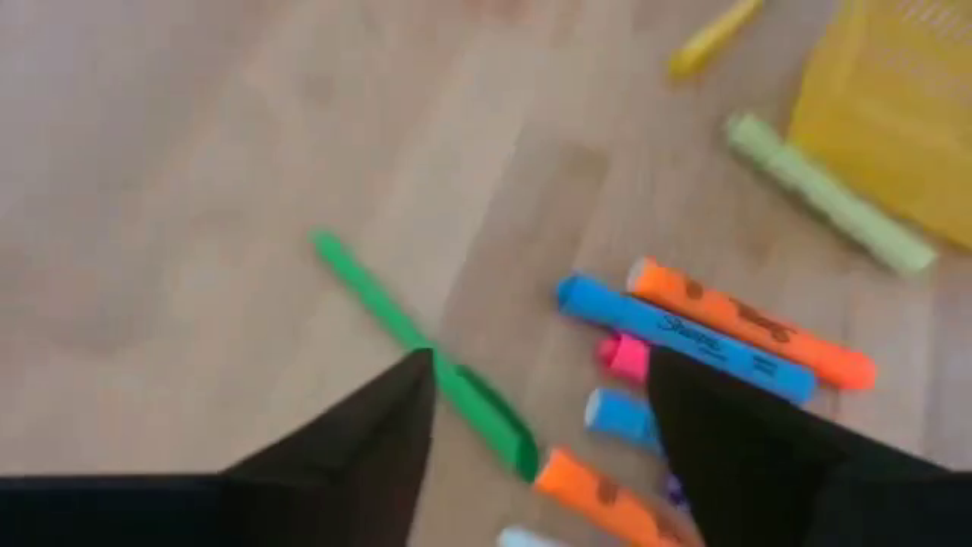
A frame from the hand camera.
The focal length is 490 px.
> How far does the TCP still need to travel forward to reach the level of the pale yellow marker at (710, 38), in centimeters?
21.5 cm
> Horizontally speaking, is the orange marker at (659, 286) right of the tool tip? (Y/N)
Y
> Left of the end effector or right of it, where's the blue marker at (588, 301)?
right
